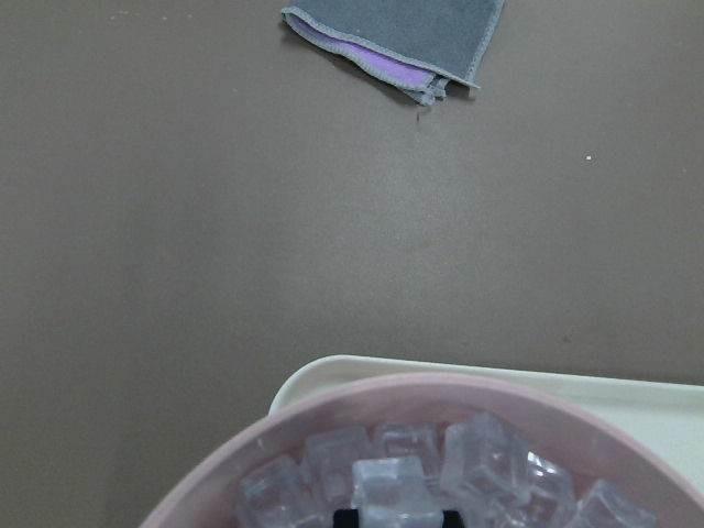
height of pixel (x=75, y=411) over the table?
around 0.0 cm
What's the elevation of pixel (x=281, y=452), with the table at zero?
around 6.8 cm
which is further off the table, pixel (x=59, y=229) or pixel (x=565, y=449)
pixel (x=565, y=449)
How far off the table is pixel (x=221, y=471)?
around 6.8 cm
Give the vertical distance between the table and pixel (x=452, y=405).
around 7.3 cm
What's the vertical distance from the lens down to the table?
around 25.3 cm
